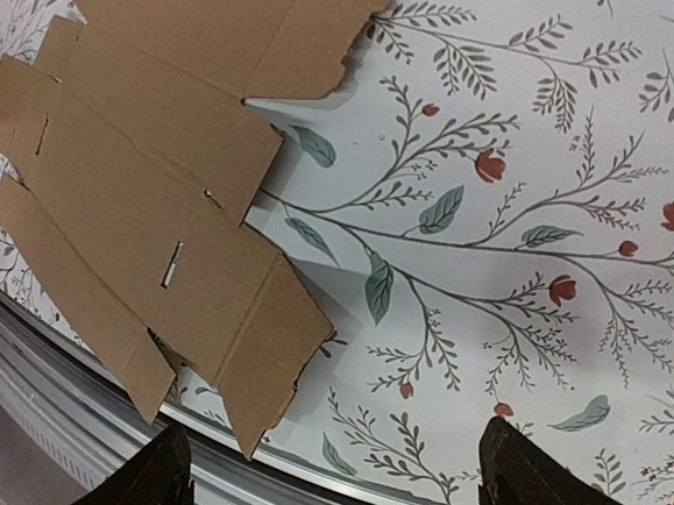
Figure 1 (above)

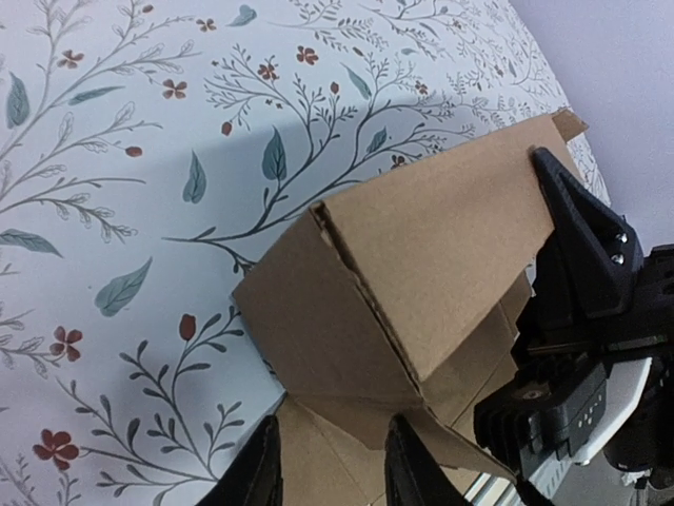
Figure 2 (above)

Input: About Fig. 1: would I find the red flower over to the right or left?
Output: Right.
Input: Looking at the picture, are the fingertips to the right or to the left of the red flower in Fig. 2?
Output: Right.
